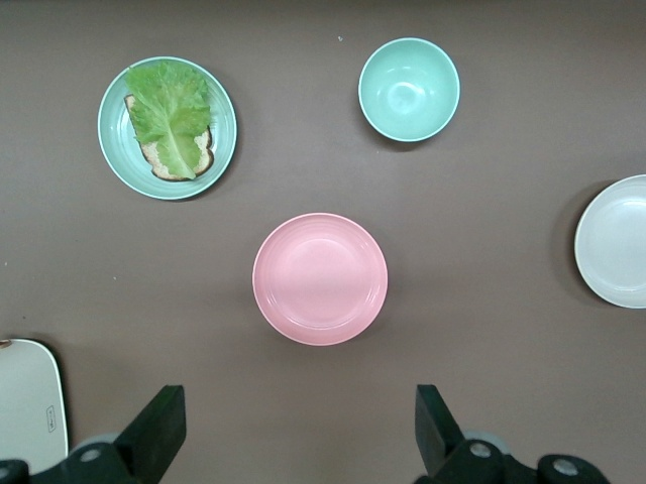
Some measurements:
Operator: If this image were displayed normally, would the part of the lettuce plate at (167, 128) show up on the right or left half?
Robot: Left
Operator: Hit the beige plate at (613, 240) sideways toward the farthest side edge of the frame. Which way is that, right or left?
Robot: Left
